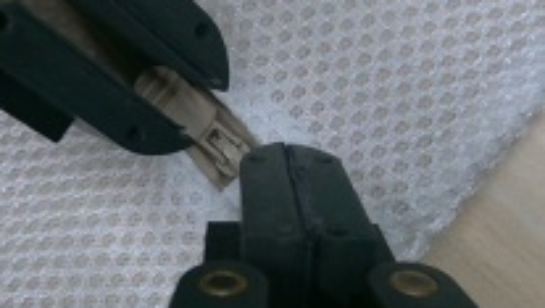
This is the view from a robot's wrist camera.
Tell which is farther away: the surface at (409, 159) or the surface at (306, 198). The surface at (409, 159)
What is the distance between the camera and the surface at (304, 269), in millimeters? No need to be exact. 70 mm
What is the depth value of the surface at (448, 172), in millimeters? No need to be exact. 113 mm
